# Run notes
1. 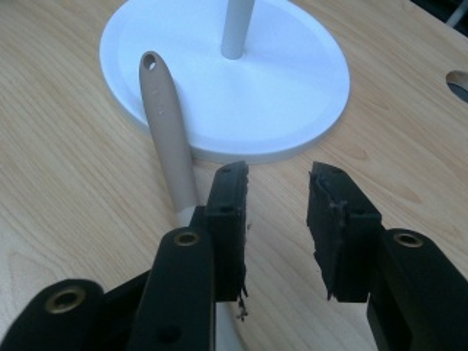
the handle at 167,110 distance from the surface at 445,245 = 21 cm.
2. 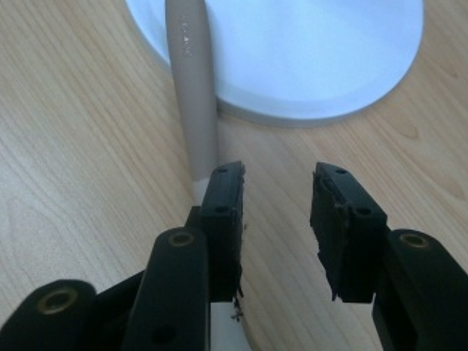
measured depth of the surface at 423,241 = 7 cm.
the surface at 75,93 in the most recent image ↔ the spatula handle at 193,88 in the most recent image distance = 7 cm.
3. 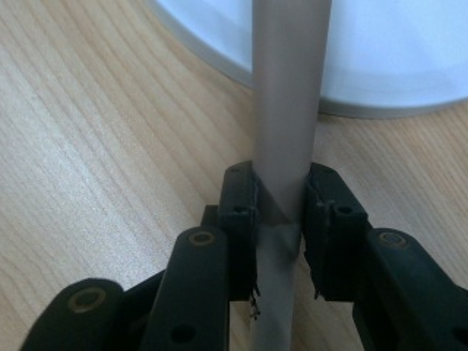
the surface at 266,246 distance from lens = 9 cm.
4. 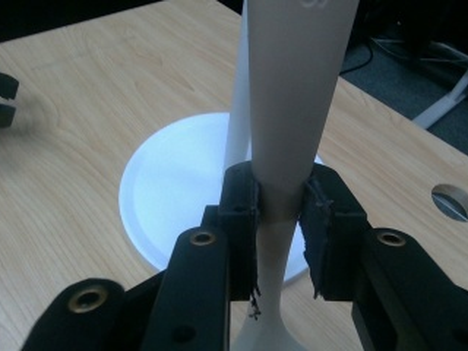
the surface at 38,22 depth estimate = 117 cm.
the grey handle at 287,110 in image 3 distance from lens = 7 cm.
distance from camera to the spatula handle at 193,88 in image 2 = 17 cm.
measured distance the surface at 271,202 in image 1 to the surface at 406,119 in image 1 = 16 cm.
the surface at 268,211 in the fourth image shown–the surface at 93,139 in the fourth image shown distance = 31 cm.
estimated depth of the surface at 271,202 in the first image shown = 22 cm.
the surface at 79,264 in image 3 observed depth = 11 cm.
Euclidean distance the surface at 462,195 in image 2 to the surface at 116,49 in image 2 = 24 cm.
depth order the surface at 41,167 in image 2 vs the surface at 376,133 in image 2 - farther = The surface at 376,133 in image 2.
